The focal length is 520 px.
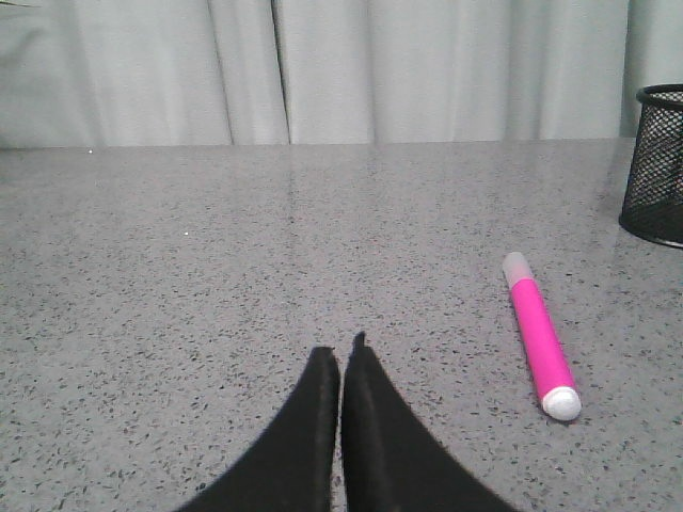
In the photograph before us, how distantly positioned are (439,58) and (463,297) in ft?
1.291

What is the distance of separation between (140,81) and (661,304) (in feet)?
1.901

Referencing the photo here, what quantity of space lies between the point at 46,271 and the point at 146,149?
316 mm

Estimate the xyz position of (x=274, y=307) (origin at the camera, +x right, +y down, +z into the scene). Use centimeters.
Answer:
(-3.9, 4.2, 30.6)

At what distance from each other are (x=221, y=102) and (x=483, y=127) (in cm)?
31.9

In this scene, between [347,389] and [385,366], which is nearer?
[347,389]

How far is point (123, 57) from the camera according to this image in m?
0.621

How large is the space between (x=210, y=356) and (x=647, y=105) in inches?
12.53

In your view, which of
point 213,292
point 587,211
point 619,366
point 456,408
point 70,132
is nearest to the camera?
point 456,408

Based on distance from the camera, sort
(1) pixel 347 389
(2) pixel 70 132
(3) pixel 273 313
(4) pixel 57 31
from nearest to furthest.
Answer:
(1) pixel 347 389, (3) pixel 273 313, (4) pixel 57 31, (2) pixel 70 132

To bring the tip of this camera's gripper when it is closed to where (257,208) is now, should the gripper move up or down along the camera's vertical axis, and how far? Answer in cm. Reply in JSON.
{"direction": "up", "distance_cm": 5.6}

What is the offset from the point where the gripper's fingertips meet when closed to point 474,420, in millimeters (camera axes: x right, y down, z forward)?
(55, 44, 104)

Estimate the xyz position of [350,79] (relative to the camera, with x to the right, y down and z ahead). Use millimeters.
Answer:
(10, -182, 619)

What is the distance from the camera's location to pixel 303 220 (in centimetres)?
42.7

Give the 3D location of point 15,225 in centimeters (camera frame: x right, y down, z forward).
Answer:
(-26.9, -0.8, 43.7)

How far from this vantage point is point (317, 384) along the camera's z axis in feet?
0.305

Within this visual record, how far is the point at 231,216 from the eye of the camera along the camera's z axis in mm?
440

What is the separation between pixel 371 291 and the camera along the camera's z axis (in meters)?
0.318

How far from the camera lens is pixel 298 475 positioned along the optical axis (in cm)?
6.7

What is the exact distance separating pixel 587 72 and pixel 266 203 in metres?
0.405

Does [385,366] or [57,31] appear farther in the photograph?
[57,31]

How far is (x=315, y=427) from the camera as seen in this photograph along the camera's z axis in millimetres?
80

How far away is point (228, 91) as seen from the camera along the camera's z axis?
2.095 ft

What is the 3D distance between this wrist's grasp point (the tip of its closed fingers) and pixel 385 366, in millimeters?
142

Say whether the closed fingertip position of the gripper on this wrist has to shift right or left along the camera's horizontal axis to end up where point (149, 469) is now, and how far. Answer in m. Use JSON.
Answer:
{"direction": "left", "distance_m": 0.073}

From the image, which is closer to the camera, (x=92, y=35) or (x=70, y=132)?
(x=92, y=35)

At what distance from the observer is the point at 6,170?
0.583 m
